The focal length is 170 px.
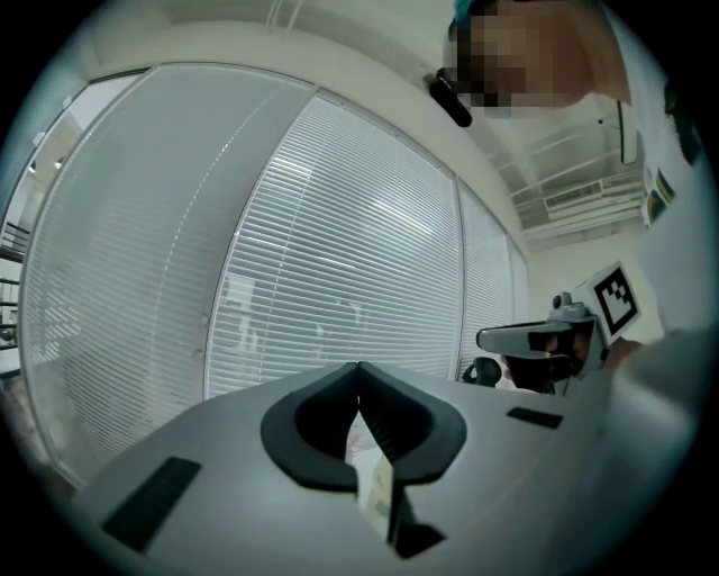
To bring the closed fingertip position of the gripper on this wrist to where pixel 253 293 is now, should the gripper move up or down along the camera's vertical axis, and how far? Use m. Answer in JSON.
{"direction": "up", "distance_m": 0.032}

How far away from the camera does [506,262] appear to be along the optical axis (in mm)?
1405

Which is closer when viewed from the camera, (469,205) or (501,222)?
(469,205)

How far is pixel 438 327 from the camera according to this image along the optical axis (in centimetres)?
78.0

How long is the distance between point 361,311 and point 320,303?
0.15 meters

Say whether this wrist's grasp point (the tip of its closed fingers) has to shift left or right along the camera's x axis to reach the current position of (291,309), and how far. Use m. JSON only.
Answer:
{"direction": "left", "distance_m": 0.211}

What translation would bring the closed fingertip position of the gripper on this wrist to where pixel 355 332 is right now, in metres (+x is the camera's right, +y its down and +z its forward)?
(-0.023, 0.109, 0.460)

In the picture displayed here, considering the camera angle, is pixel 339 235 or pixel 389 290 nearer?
pixel 339 235

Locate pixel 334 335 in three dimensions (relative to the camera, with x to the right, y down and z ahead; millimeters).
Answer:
(-83, 164, 534)

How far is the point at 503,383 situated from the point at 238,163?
2.16 m

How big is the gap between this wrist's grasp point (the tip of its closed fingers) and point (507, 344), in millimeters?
154

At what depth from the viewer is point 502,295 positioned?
125.4 centimetres

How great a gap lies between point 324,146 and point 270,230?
0.45 metres

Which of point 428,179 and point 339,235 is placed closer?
point 339,235

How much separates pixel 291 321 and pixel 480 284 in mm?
1175

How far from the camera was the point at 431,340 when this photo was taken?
75.0 centimetres

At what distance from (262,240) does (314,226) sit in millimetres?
172

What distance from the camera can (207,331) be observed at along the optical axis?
1.175 ft

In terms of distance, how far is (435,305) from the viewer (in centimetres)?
78.0

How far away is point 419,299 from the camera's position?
2.397 feet

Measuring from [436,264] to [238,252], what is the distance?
0.84m

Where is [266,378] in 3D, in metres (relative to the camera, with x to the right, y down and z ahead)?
(-0.271, 0.272, 0.420)

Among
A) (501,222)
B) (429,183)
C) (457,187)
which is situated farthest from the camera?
(501,222)

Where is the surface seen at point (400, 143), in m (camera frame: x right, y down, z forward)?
(0.245, -0.858, 0.830)

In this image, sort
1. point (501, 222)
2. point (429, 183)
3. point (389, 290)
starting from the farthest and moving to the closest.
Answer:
point (501, 222)
point (429, 183)
point (389, 290)

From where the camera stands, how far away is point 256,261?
445mm

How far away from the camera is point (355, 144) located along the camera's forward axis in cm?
66.4
